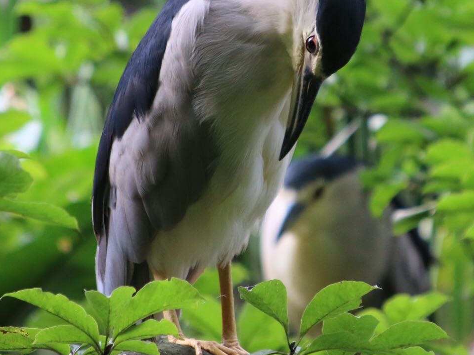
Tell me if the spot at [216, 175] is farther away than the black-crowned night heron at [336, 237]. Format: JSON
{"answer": false}
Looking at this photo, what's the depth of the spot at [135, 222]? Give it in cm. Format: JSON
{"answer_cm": 111.5}
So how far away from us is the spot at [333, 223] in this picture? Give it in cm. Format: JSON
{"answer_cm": 161.8}
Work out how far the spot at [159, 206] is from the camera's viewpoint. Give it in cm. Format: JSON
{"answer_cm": 110.2}
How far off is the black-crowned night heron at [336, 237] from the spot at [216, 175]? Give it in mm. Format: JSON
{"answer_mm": 558}
